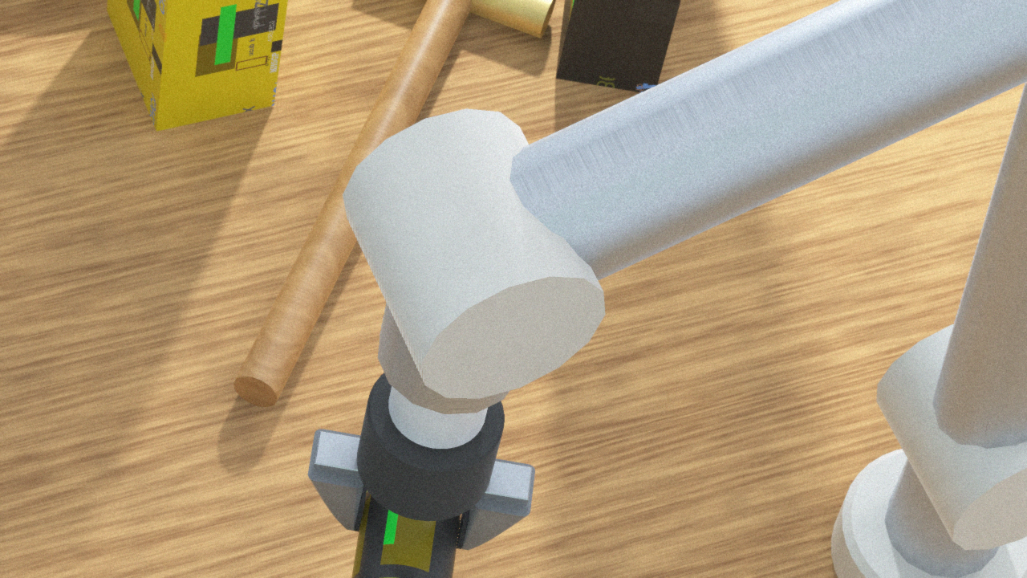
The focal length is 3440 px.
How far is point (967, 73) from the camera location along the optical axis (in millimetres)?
1366

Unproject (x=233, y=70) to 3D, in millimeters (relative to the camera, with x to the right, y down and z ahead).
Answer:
(-154, -120, 1888)

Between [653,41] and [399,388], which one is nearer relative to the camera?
[399,388]

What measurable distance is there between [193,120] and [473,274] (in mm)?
604

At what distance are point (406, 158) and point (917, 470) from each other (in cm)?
44.3

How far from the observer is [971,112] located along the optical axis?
1999 mm

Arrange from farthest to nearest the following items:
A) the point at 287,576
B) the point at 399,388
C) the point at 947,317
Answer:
the point at 947,317, the point at 287,576, the point at 399,388

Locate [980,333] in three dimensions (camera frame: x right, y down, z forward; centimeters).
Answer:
(21.8, 2.1, 160.3)

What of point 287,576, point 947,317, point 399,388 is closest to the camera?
point 399,388

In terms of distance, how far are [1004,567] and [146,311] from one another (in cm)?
47.3

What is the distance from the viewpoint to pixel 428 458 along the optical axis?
1.461 meters

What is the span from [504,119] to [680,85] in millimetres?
74

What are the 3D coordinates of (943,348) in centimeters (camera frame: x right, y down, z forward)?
(21.2, 3.0, 169.6)

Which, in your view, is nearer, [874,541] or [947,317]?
[874,541]

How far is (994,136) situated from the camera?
1.991 metres

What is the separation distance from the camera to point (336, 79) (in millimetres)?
1948

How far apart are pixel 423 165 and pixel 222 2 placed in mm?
497

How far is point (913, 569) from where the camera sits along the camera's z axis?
1769 millimetres

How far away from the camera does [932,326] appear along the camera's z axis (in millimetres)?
1905

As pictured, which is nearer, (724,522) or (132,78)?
(724,522)

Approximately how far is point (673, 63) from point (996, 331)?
445 mm

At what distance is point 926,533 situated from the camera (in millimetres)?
1745

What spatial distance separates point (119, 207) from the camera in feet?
6.151
